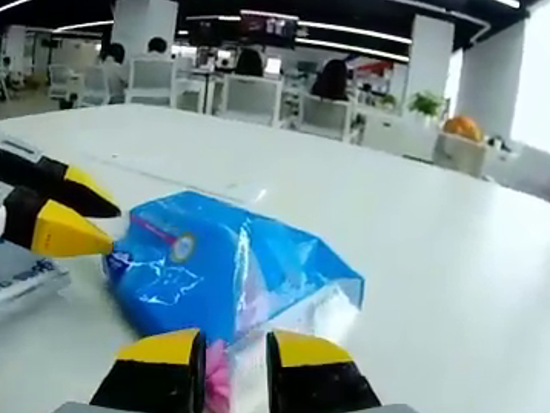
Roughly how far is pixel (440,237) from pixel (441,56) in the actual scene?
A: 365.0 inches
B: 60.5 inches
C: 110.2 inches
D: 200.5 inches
D
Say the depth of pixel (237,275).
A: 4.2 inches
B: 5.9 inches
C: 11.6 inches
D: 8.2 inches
B
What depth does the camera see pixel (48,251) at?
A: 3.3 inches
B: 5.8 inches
B
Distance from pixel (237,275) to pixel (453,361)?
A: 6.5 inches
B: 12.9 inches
A
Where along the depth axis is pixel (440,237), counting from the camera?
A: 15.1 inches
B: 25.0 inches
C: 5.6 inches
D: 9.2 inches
A
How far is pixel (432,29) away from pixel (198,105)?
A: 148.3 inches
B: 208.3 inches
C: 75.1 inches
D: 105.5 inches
A
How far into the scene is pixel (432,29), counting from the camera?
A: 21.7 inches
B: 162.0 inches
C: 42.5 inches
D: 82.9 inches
B
